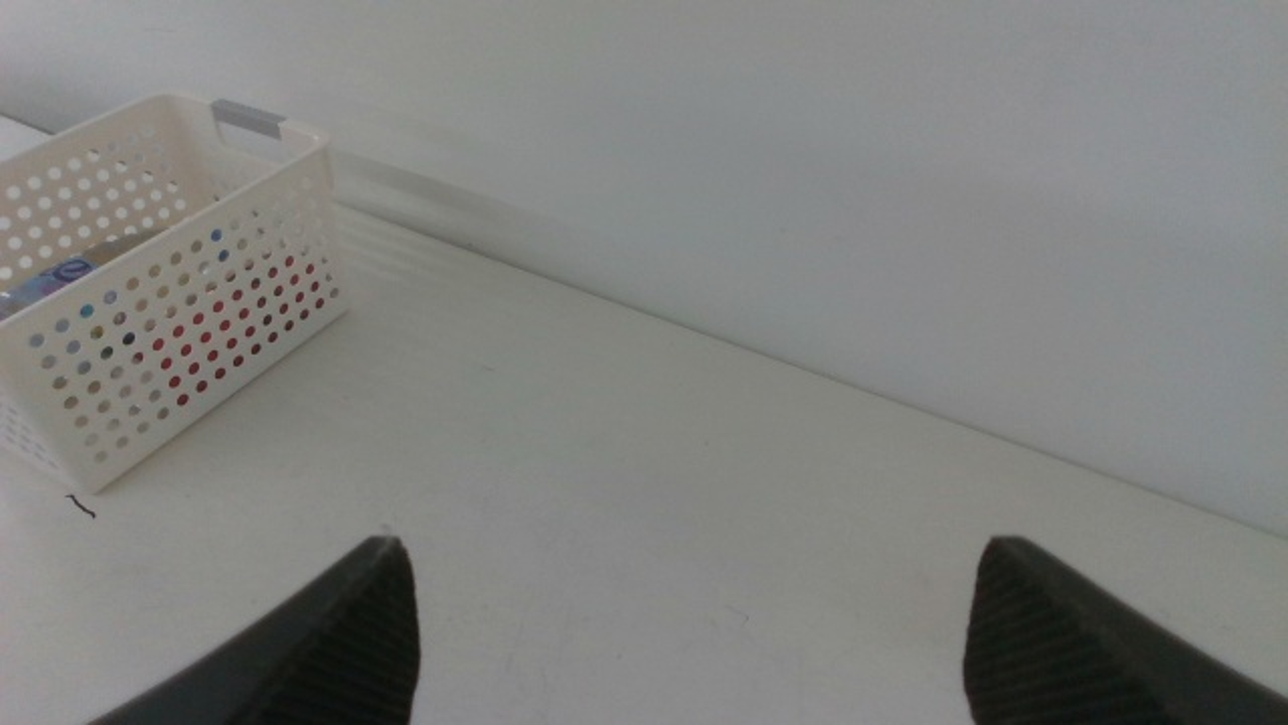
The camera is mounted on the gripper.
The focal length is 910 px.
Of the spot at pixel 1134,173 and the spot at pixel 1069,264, the spot at pixel 1069,264 is lower.
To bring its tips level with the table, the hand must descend 344 millimeters.
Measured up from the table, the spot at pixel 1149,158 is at 218 millimeters.
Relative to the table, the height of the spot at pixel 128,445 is 22 millimeters.
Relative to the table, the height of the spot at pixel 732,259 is 70 millimeters.
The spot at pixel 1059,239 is 159 millimeters above the table.
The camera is 446 millimeters above the table.
